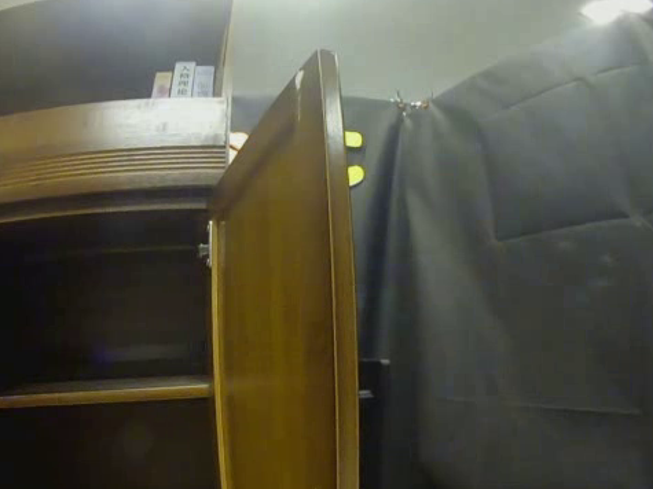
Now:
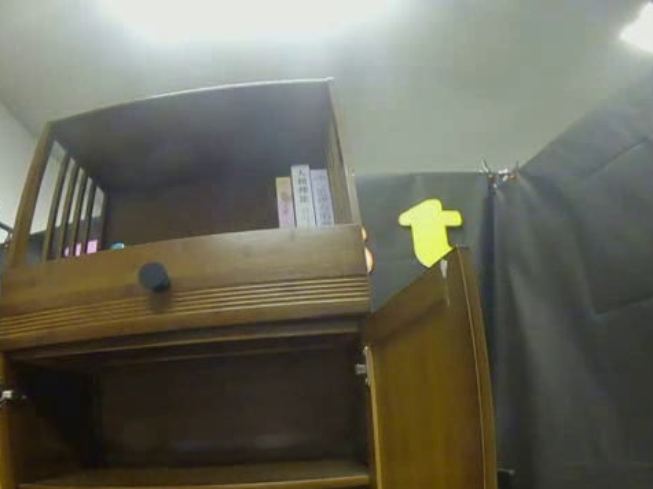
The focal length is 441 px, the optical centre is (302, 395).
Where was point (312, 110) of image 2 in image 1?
[210, 10]
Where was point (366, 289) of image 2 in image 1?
[217, 161]
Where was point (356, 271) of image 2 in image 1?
[209, 142]
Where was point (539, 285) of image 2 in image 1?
[436, 211]
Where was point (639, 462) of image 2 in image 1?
[541, 402]
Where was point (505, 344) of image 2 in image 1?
[391, 271]
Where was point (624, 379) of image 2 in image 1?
[526, 311]
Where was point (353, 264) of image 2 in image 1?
[207, 135]
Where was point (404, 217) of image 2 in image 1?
hidden
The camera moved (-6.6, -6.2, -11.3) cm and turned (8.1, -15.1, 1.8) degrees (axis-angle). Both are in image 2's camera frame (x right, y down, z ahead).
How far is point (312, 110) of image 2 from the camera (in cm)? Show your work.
In image 1: (210, 10)
Lens distortion: too large to triangulate
Depth by eye ≈ 71.4 cm
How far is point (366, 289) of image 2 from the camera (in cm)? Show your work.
In image 1: (217, 161)
Lens distortion: too large to triangulate
Depth by eye ≈ 56.9 cm
